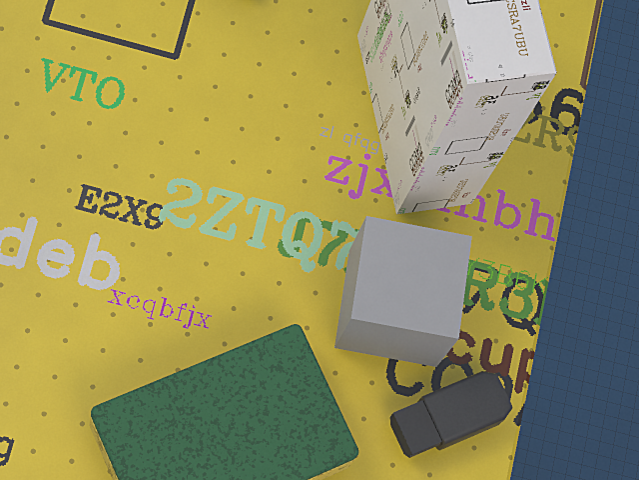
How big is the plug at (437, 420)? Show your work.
Actual span ≈ 5.4 cm
Opposite edges: (397, 438), (504, 391)
Span in the image = √((504 - 397)² + (438 - 391)²) = 117 px
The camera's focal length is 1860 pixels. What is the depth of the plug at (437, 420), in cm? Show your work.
Distance = focal length × actual span / span in the image = 1860 × 5.4 / 117 = 85.8 cm
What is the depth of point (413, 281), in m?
0.83
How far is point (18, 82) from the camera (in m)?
0.89
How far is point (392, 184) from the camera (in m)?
0.89
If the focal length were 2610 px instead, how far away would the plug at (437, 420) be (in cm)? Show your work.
Distance = focal length × actual span / span in the image = 2610 × 5.4 / 117 = 120.5 cm
